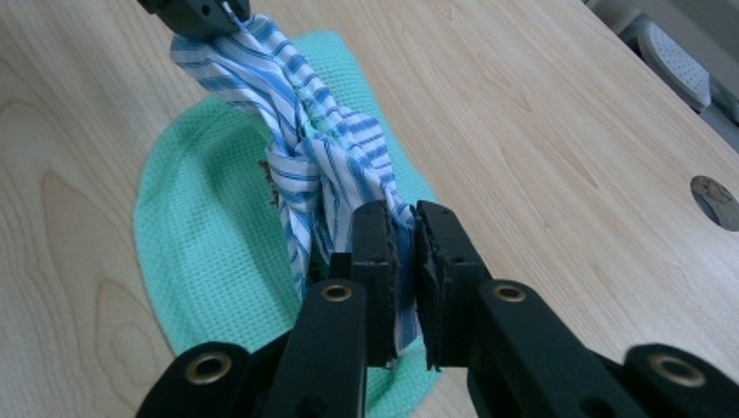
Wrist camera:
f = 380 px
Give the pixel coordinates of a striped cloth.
(300, 148)
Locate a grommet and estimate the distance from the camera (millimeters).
(717, 199), 311 millimetres
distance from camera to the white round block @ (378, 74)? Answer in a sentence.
I can't answer that: there isn't a white round block in the photo.
